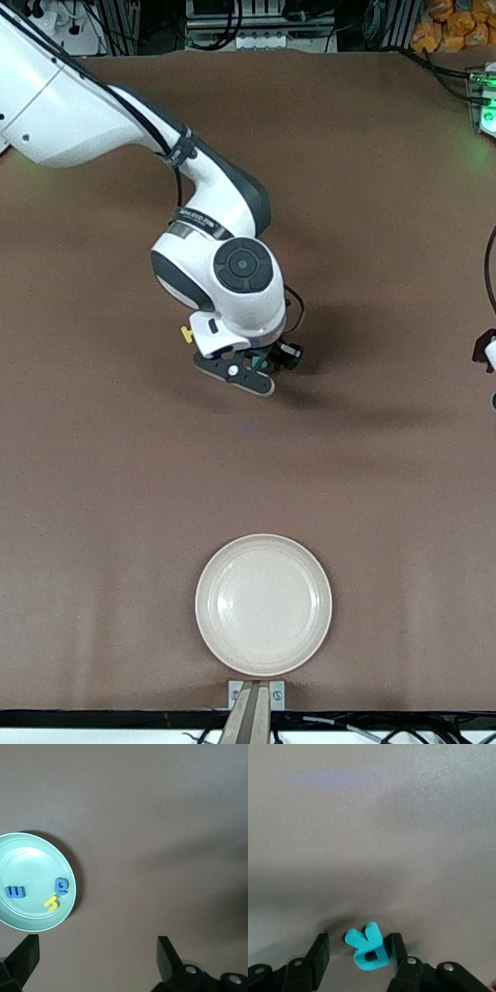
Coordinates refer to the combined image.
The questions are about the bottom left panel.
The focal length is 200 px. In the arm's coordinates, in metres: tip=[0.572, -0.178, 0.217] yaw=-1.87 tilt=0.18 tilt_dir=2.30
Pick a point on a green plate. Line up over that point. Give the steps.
Green plate: pixel (22, 860)
Spot straight below the gripper: (116, 874)
Offset right in the picture: about -0.182 m
Offset up in the picture: about 0.028 m
Picture right, in the arm's axes = (cos(yaw), sin(yaw)) = (cos(-1.87), sin(-1.87)) = (-0.295, -0.956)
Picture up, in the arm's axes = (-sin(yaw), cos(yaw)) = (0.956, -0.295)
Move = offset right * picture right + offset up * picture up = -0.182 * (-0.295, -0.956) + 0.028 * (0.956, -0.295) = (0.080, 0.166) m
Goal = tip + move = (0.572, -0.178) + (0.080, 0.166) = (0.652, -0.012) m
Distance to move = sqrt(0.080^2 + 0.166^2) = 0.184 m
Lined up to begin with (within 0.02 m)? 0.184 >= 0.02, so no
